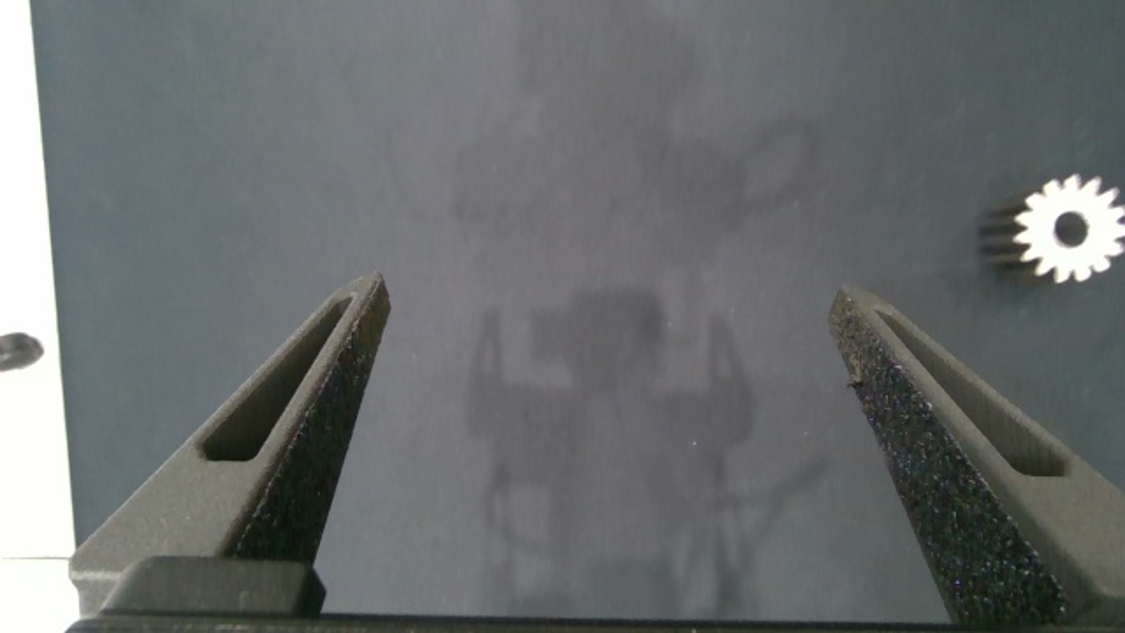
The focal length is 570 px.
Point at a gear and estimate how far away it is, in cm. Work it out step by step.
Position in the image: (1073, 231)
Edges: (1068, 178), (1068, 278)
Apparent size = 278 − 178 = 100 px
Actual size ≈ 4.2 cm
Distance from the camera = focal length × actual size ÷ apparent size = 570 × 4.2 ÷ 100 = 23.9 cm
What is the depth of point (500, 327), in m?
0.280
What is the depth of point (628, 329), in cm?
27.5
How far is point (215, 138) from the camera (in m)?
0.284
